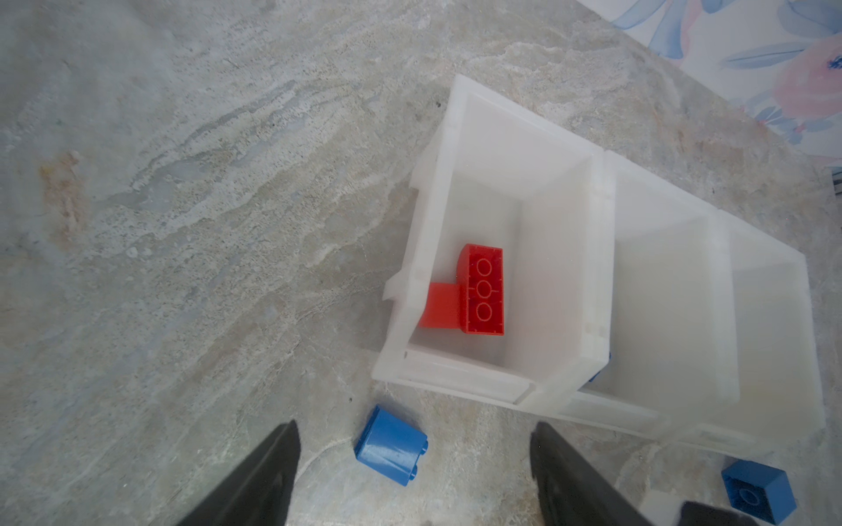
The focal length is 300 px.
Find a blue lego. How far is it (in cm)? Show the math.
Location: (390, 448)
Edge pixels: (363, 430), (417, 460)
Apparent size = sqrt((417 - 363)^2 + (460 - 430)^2) = 62 px
True size: about 4.0 cm
Depth = focal length * true size / apparent size = 300 * 4.0 / 62 = 19.4 cm
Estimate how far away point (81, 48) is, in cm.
19.2
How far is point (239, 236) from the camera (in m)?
0.20
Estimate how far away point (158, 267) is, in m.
0.18
